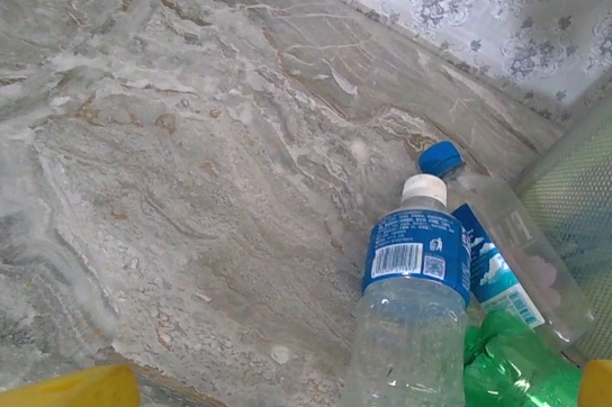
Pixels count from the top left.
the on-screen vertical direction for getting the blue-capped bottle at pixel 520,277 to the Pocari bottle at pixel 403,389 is down
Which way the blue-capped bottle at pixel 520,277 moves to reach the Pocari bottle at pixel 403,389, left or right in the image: left.
